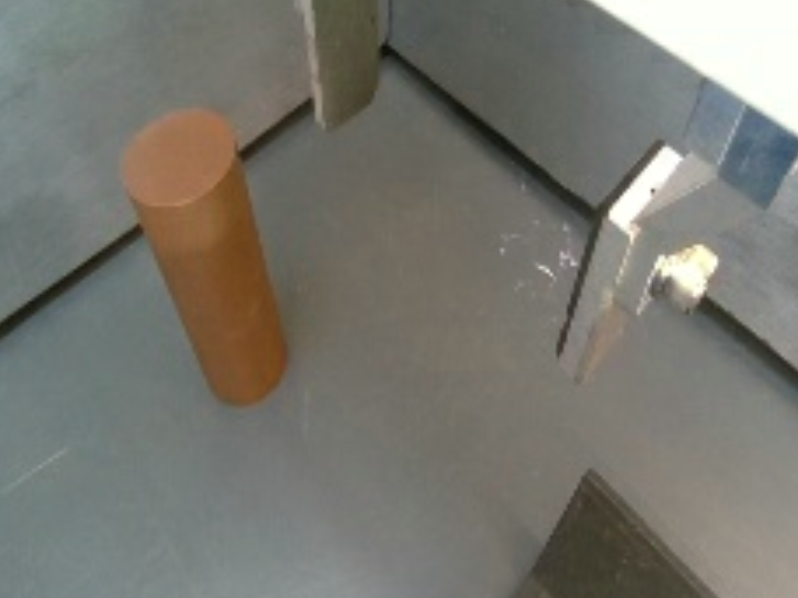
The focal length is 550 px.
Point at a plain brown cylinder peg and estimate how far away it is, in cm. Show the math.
Position in the image: (183, 176)
Opposite edges: (163, 270), (262, 246)
Apparent size = sqrt((262 - 163)**2 + (270 - 246)**2) = 102 px
True size ~ 3.8 cm
Distance = focal length * true size / apparent size = 550 * 3.8 / 102 = 20.5 cm
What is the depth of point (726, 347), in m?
0.281
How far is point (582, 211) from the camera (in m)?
0.324
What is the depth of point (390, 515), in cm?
24.0
